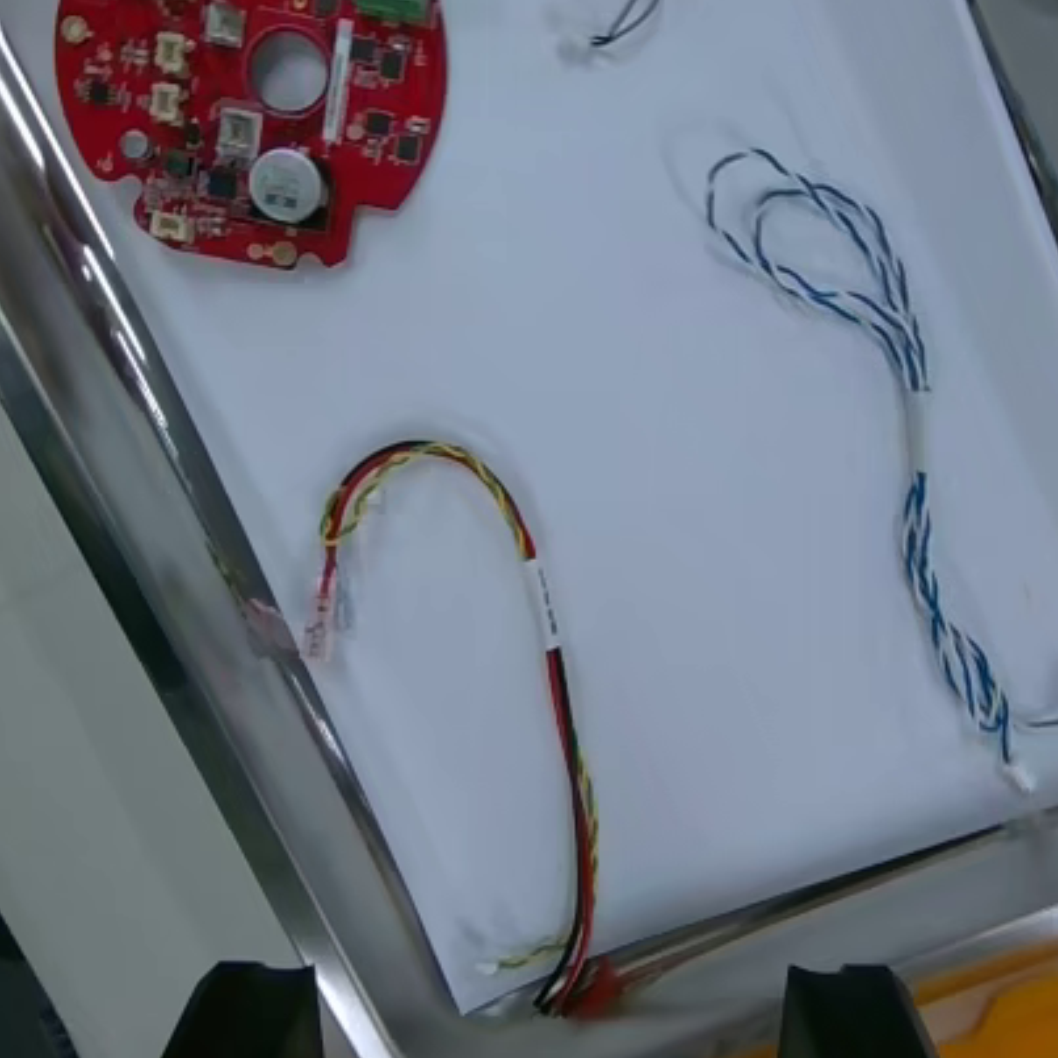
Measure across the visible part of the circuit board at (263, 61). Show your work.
Actual size ≈ 9.0 cm
Opposite edges: (59, 22), (443, 97)
Size in pixels = √((443 - 59)² + (97 - 22)²) = 391 px
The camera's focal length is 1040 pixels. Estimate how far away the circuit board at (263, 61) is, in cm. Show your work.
Distance = focal length · actual size / size in pixels = 1040 · 9.0 / 391 = 23.9 cm
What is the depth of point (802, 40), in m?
0.237
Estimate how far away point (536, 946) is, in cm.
27.7
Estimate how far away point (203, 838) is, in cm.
28.9
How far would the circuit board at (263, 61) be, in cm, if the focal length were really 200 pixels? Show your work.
Distance = focal length · actual size / size in pixels = 200 · 9.0 / 391 = 4.6 cm
